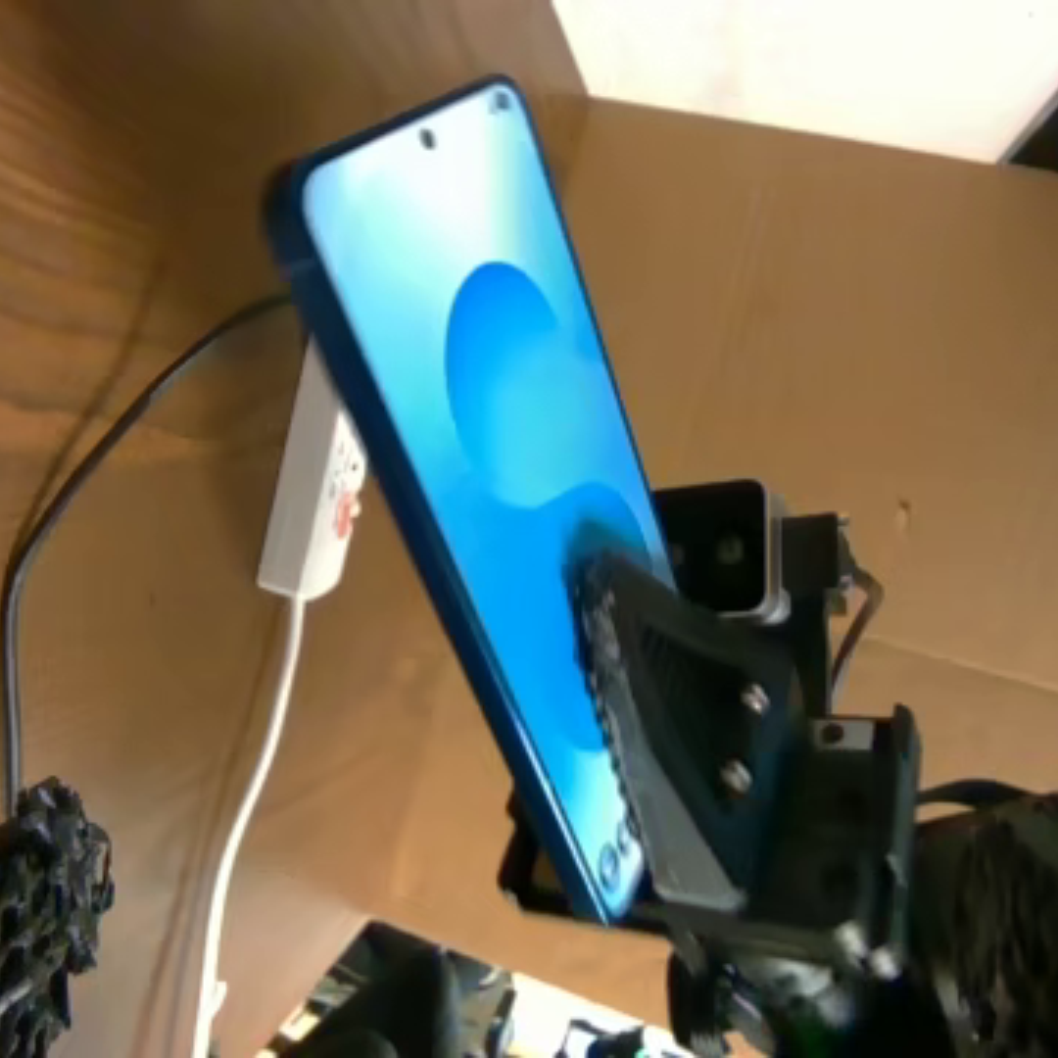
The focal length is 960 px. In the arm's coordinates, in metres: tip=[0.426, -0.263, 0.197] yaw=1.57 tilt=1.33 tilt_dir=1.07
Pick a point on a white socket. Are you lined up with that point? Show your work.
White socket: at (315, 486)
Going straight down, the gripper lands: left of the picture
Error right in the picture: about 0.224 m
Error up in the picture: about -0.270 m
Picture right, in the arm's axes = (cos(yaw), sin(yaw)) = (cos(1.57), sin(1.57)) = (0.001, 1.000)
Picture up, in the arm's axes = (-sin(yaw), cos(yaw)) = (-1.000, 0.001)
Move = error right * picture right + error up * picture up = 0.224 * (0.001, 1.000) + (-0.270) * (-1.000, 0.001) = (0.270, 0.224) m
Target = tip + move = (0.426, -0.263) + (0.270, 0.224) = (0.696, -0.039) m
Length of the move = sqrt(0.270^2 + 0.224^2) = 0.351 m
Lined up (within 0.02 m)? 0.351 >= 0.02, so no
